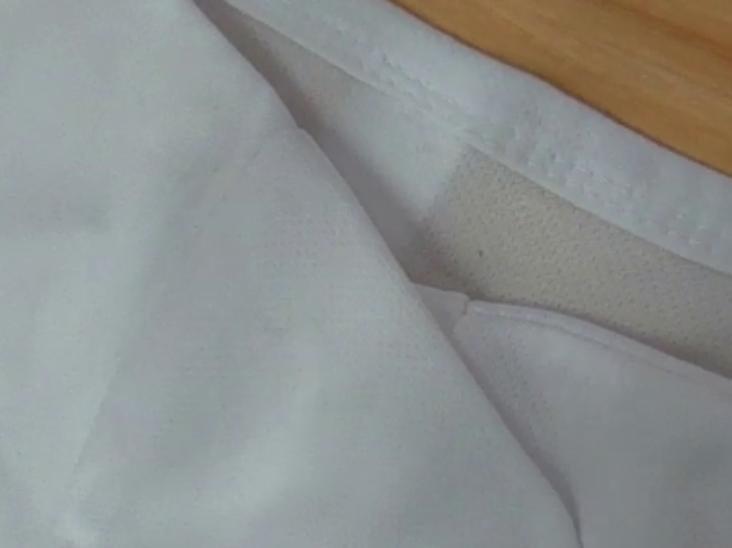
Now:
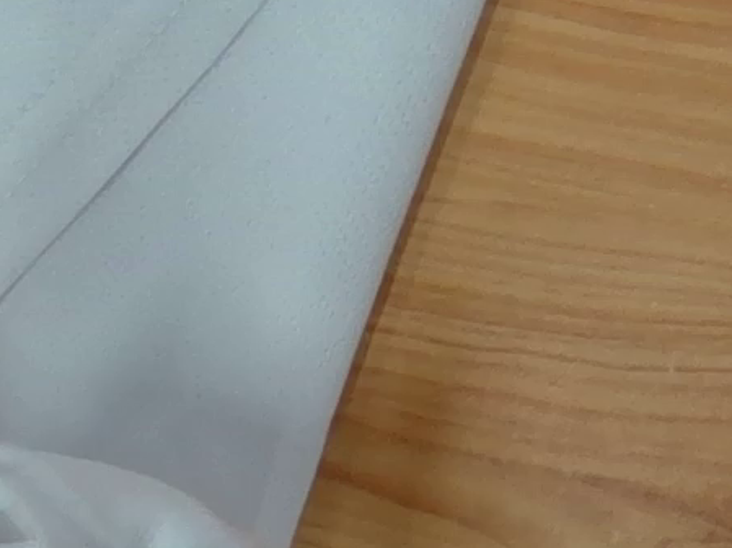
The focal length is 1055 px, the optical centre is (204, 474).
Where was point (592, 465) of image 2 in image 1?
out of view
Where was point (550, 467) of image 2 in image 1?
out of view
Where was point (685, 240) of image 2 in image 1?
out of view
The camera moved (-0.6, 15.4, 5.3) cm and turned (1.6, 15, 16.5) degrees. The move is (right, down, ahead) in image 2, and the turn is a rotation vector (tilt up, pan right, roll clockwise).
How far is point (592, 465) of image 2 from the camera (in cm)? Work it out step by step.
In image 1: out of view, so can't triangulate
Depth ≈ 17.2 cm
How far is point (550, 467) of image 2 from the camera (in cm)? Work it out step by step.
In image 1: out of view, so can't triangulate
Depth ≈ 17.3 cm
